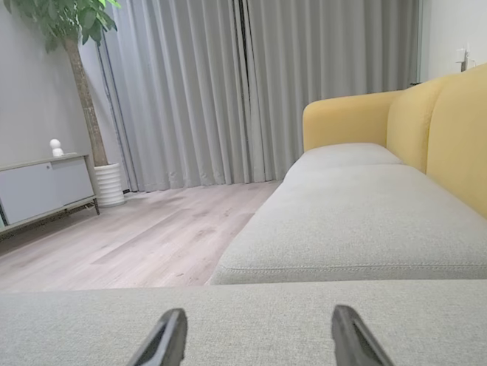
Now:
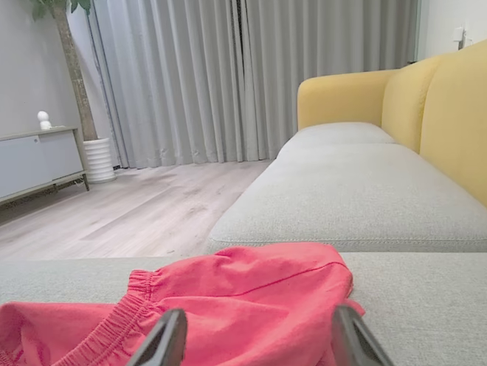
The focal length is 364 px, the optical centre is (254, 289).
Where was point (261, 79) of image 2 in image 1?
[267, 103]
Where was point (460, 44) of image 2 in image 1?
[463, 65]
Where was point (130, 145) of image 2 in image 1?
[140, 169]
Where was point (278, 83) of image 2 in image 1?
[283, 107]
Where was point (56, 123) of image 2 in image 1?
[68, 150]
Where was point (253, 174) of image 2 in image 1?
[260, 195]
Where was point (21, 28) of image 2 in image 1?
[34, 60]
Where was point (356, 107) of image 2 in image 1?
[361, 128]
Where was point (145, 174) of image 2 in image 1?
[154, 197]
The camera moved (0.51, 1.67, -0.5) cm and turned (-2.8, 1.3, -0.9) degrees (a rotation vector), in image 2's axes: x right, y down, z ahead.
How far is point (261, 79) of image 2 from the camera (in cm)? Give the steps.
Same point in image 1: (267, 103)
Lens distortion: small
With the camera's turn undone = (267, 103) rotated by (2.8, -1.3, 0.9) degrees = (262, 80)
Parallax in x = 262 - 261 = 1 px, too small to triangulate
Depth: about 341.2 cm
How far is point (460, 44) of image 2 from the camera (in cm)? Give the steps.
Same point in image 1: (463, 65)
Lens distortion: too large to triangulate
Depth: about 190.8 cm
